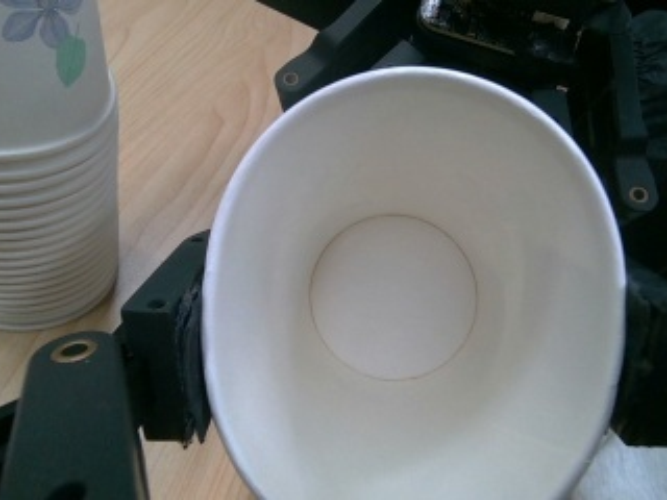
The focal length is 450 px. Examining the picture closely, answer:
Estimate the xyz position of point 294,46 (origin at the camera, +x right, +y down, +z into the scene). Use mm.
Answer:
(-37, -195, 434)

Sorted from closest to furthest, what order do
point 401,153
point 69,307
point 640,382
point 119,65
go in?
point 640,382
point 401,153
point 69,307
point 119,65

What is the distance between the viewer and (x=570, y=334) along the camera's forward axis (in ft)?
0.24

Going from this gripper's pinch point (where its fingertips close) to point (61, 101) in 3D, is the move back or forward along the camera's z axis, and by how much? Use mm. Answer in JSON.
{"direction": "forward", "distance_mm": 23}

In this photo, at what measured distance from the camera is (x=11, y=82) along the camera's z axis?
4.76 inches

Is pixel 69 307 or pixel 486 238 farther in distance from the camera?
pixel 69 307

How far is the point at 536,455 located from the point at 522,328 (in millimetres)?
22

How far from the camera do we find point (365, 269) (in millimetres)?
103

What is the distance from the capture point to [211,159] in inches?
11.99

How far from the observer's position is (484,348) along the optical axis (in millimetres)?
92

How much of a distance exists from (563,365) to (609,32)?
116mm

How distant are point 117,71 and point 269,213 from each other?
0.31m

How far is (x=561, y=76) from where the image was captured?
13.7 cm

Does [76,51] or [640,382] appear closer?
[640,382]

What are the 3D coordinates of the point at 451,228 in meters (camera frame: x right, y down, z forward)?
(0.026, -0.005, 0.098)

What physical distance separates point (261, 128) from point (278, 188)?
280 millimetres

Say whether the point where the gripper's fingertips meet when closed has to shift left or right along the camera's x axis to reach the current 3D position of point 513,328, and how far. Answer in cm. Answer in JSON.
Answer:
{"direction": "right", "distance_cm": 2.2}

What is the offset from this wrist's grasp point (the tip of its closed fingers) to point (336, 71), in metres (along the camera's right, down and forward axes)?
(-0.011, -0.058, 0.031)

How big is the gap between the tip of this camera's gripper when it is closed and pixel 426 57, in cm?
7.4

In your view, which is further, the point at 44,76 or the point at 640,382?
the point at 44,76

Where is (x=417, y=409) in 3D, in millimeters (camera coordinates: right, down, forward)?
(17, 32, 90)

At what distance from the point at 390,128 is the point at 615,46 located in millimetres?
100

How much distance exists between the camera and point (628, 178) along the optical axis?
4.92 inches

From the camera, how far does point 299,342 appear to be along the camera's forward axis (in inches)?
3.70

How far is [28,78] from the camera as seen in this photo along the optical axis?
12.3 cm

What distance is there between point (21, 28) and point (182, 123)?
206 millimetres

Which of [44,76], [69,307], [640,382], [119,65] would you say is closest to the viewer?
[640,382]
